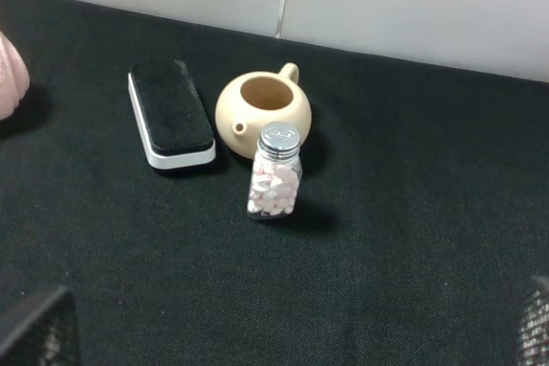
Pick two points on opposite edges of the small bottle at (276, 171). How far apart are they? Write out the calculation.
Real span ≈ 4.0 cm
Edge pixels: (252, 168), (301, 175)
Apparent span = sqrt((301 - 252)^2 + (175 - 168)^2) = 49 px
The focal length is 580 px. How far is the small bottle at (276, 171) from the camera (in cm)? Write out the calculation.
Distance from the camera = focal length * real span / apparent span = 580 * 4.0 / 49 = 47.3 cm
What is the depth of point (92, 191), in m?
0.484
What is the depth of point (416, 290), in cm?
46.6
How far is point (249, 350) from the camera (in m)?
0.411
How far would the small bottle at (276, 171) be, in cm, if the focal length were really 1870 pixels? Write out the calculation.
Distance from the camera = focal length * real span / apparent span = 1870 * 4.0 / 49 = 152.7 cm
